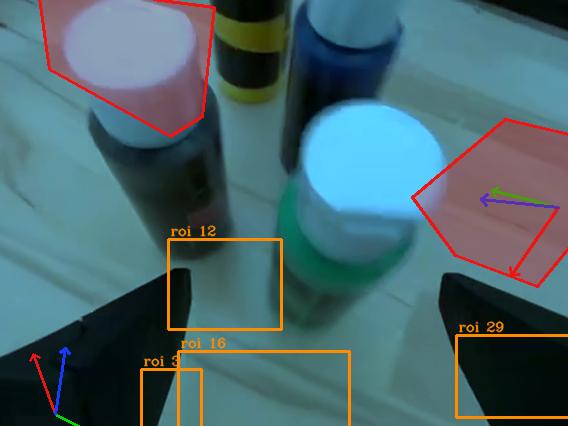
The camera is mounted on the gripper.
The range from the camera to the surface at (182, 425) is 5.7 inches.
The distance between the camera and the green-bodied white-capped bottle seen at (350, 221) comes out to 2.8 inches.
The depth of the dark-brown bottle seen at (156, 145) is 3.9 inches.
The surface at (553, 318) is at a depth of 3.1 inches.
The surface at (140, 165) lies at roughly 4.1 inches from the camera.
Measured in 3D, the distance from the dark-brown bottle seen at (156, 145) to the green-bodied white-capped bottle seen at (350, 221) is 2.1 inches.
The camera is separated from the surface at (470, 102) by 8.5 inches.
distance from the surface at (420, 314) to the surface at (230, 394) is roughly 3.2 inches
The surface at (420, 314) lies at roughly 6.6 inches from the camera.
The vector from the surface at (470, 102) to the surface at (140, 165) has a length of 7.1 inches.
